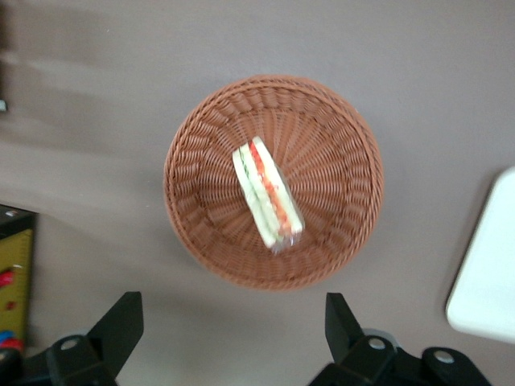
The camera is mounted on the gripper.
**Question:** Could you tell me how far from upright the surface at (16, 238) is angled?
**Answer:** approx. 2 degrees

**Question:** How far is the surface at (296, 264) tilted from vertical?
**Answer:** approx. 38 degrees

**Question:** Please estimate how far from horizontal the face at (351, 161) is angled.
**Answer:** approx. 61 degrees

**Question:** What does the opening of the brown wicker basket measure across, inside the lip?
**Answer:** approx. 27.4 cm

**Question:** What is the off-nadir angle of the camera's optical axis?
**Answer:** approx. 11 degrees

